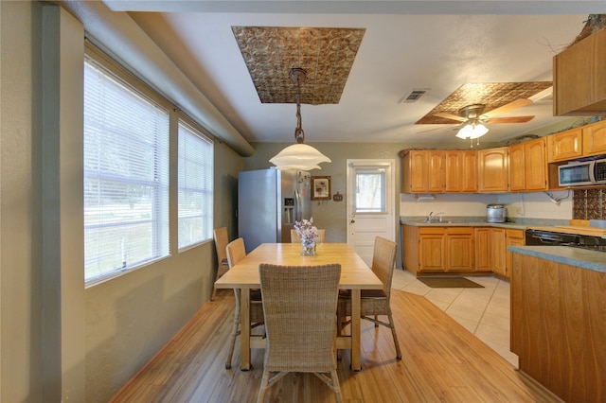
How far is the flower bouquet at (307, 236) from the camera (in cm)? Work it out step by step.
Opposite edges: (302, 219), (313, 255)
Real size ≈ 36.0 cm
Apparent size = sqrt((313 - 302)^2 + (255 - 219)^2) = 38 px
Focal length ≈ 250 px
Distance = focal length * real size / apparent size = 250 * 36.0 / 38 = 236.8 cm
